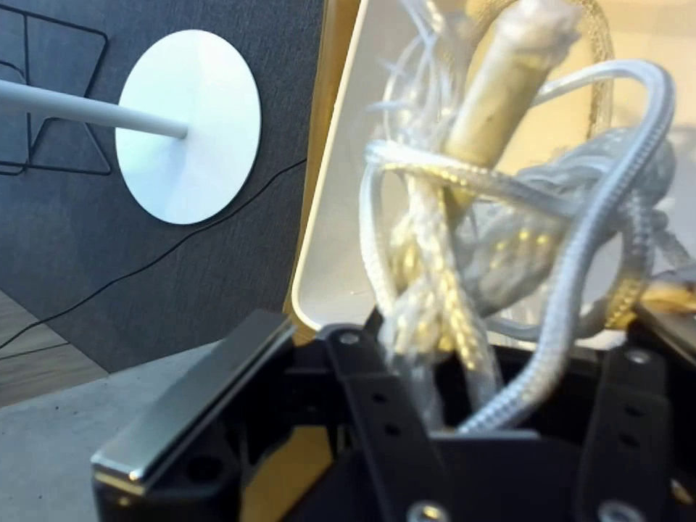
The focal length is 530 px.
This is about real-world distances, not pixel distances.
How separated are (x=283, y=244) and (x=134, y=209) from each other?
0.589 meters

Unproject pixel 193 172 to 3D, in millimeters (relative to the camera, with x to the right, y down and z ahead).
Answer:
(-457, -260, 1533)

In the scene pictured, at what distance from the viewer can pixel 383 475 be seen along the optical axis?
8.0 centimetres

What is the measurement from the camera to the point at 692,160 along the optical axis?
44.6 cm

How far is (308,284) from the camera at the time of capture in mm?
463

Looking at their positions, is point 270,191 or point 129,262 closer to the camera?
point 270,191

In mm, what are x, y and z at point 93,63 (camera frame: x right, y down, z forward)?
(-847, -660, 1709)

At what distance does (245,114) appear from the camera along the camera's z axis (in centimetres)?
143.5

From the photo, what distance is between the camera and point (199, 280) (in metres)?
1.545

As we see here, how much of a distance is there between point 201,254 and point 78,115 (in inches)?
19.48

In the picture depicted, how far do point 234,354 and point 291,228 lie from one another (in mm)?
1272

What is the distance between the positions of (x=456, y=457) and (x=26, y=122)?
2250 mm

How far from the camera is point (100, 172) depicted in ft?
5.668

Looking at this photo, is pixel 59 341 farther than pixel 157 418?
Yes

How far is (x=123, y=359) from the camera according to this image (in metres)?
1.712

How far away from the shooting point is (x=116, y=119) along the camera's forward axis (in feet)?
4.325

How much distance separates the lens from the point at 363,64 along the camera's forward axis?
435mm

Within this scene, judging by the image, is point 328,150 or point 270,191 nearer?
point 328,150

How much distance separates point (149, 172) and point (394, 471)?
1686 millimetres

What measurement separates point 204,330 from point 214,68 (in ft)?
2.487

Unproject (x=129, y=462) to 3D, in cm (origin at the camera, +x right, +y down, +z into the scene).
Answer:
(-3.6, 3.3, 8.5)

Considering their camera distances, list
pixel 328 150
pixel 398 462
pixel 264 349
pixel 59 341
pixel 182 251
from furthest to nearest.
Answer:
1. pixel 59 341
2. pixel 182 251
3. pixel 328 150
4. pixel 264 349
5. pixel 398 462

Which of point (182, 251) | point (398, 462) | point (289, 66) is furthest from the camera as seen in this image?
point (182, 251)
